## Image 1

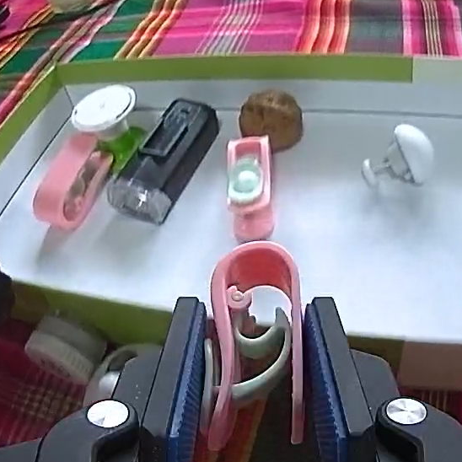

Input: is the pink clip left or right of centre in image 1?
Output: left
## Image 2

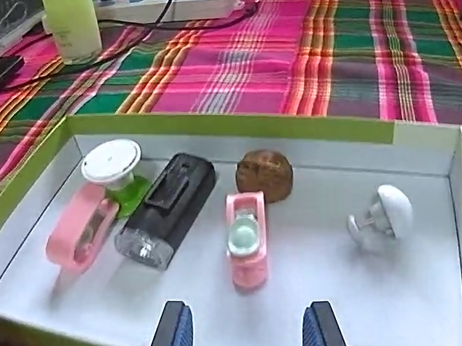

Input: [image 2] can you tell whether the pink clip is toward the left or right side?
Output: left
